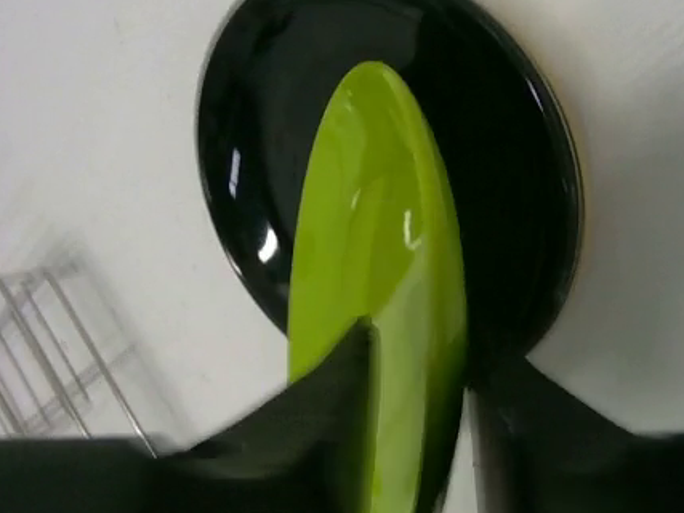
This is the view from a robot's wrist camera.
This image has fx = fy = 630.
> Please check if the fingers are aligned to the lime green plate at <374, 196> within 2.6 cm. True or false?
true
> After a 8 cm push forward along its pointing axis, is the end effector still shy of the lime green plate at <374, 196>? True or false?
false
